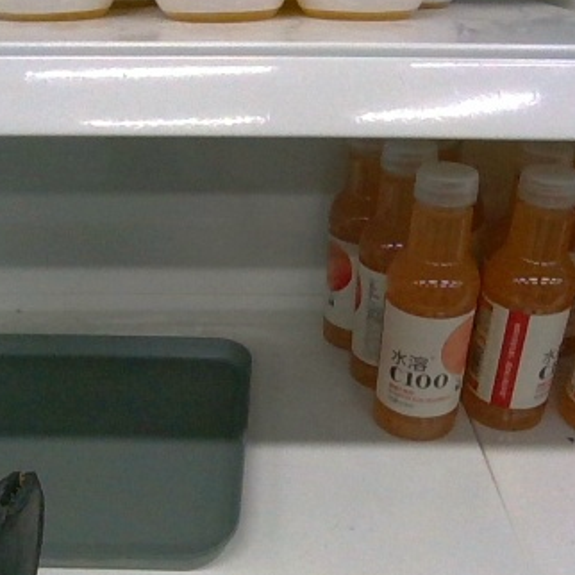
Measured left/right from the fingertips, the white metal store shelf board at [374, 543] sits 58 mm to the right.
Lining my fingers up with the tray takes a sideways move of 112 mm to the left.
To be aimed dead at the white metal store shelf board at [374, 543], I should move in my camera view down.
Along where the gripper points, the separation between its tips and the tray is 299 mm.
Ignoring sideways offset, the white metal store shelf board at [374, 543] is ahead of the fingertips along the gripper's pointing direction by 236 mm.
